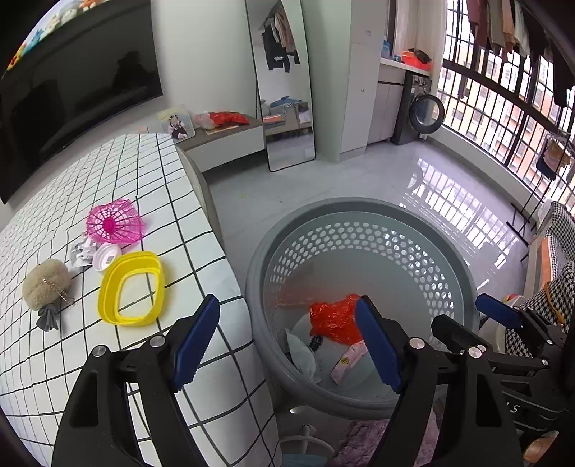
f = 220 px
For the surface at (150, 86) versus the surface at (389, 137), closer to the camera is the surface at (150, 86).
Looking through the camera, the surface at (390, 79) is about 1.36 meters away.
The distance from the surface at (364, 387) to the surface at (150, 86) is 1.58 meters.
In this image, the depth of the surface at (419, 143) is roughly 2.09 meters.
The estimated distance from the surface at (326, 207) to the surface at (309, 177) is 1.31 meters.
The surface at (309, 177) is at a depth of 1.52 meters.
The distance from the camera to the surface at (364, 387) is 0.32 meters.
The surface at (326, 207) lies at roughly 0.28 meters from the camera.
